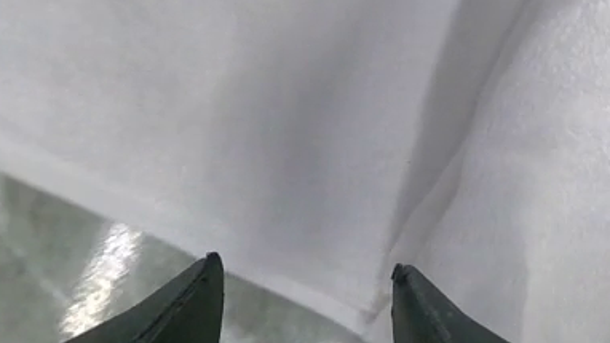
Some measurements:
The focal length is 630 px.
I want to know the distance between the gripper fingertips and the towel cloth located at [321, 50]. Answer in centimetres. Reply in plain English.
9.9 cm.
